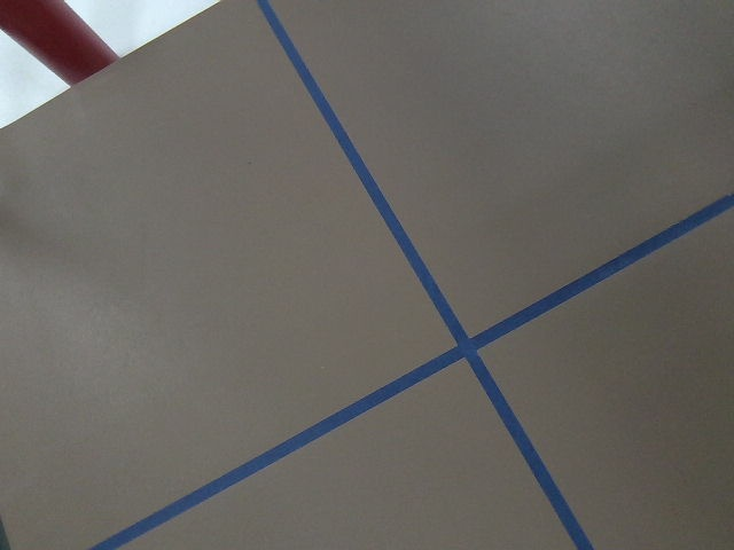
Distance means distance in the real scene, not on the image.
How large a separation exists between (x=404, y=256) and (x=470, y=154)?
101mm

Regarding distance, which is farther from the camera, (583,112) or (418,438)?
(583,112)

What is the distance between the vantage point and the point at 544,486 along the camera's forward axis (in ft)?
1.236

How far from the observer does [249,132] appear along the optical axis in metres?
0.468

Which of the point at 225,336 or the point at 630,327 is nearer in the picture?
the point at 630,327

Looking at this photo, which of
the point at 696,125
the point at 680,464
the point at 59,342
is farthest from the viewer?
the point at 59,342

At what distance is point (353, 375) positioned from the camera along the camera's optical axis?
16.18 inches

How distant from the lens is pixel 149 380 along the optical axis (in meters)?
0.432

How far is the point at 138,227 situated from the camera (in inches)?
18.22

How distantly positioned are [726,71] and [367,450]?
1.350 ft

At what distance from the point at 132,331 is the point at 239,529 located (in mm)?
180

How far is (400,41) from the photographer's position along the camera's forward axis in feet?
1.533

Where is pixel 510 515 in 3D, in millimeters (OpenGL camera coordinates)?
(101, -167, -375)

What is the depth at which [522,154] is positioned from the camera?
1.414 ft

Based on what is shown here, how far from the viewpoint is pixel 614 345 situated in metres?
0.390

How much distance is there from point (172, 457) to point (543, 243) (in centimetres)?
33.3

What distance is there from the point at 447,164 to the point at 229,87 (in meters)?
0.210

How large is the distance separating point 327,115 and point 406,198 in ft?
0.343

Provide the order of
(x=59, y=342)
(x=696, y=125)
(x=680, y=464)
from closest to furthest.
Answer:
(x=680, y=464) → (x=696, y=125) → (x=59, y=342)

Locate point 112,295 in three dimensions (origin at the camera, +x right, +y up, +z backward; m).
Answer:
(-0.216, -0.014, -0.452)

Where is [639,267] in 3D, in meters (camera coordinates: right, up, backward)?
(0.204, 0.008, -0.400)

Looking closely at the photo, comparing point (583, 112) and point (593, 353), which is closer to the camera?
point (593, 353)

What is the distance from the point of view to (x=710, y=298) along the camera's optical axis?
0.388 metres
